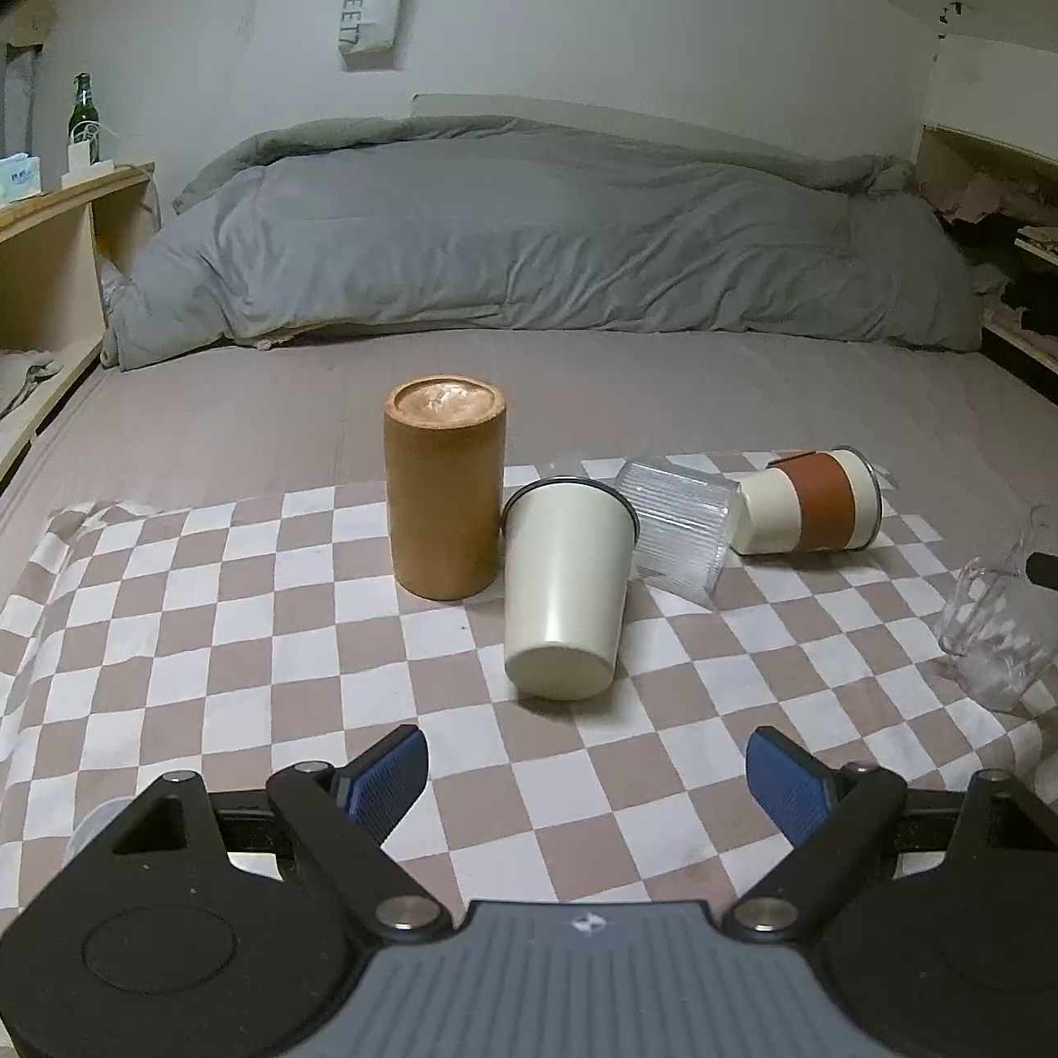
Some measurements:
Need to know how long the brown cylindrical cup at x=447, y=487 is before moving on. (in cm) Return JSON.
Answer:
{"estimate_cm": 13.5}
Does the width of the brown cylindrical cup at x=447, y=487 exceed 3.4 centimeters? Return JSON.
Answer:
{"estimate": true}
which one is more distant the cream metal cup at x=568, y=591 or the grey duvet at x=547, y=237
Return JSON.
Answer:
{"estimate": "grey duvet"}
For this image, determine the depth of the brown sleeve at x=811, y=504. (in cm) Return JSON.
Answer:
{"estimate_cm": 40.0}
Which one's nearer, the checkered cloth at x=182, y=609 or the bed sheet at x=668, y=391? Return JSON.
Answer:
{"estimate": "checkered cloth"}
